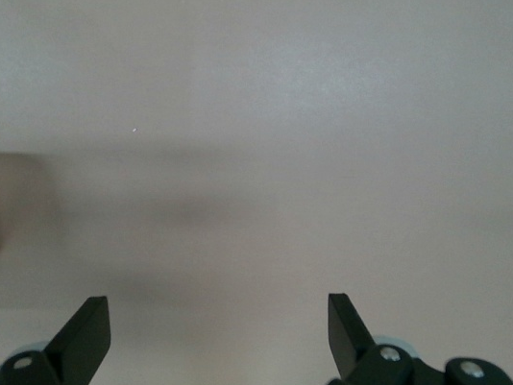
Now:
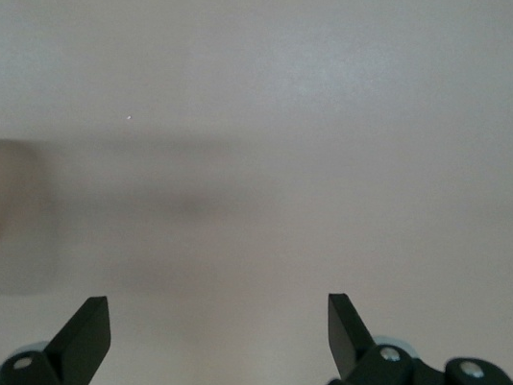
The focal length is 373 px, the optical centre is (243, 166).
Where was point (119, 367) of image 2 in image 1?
[121, 378]
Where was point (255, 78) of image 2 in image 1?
[258, 92]
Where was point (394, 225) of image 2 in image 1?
[393, 235]
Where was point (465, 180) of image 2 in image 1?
[461, 191]
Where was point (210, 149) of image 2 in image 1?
[214, 161]
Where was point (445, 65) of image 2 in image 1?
[440, 81]
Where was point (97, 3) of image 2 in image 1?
[105, 19]
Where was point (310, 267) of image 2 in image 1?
[311, 277]
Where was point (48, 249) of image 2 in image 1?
[52, 259]
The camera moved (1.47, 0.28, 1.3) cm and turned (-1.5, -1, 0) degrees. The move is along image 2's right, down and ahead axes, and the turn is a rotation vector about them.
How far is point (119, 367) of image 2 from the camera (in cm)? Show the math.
In image 1: (121, 378)
Lens distortion: small
Corrected for the turn = (121, 378) rotated by (1.5, 1, 0) degrees = (130, 364)
Disparity in x = 130 - 119 = 11 px
Pixels from centre = 130 - 243 = -113 px
Depth = (focal length · move right - pixels from centre · move ahead) / disparity = (373 · 1.47 - (-113) · 1.3) / 11 = (548.31 - (-146.9)) / 11 = 695.21 / 11 = 63.2 cm
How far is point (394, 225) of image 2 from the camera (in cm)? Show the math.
In image 1: (393, 235)
Lens distortion: small
Corrected for the turn = (393, 235) rotated by (1.5, 1, 0) degrees = (400, 225)
Disparity in x = 400 - 394 = 6 px, too small to triangulate
Estimated depth ≈ 56.7 cm
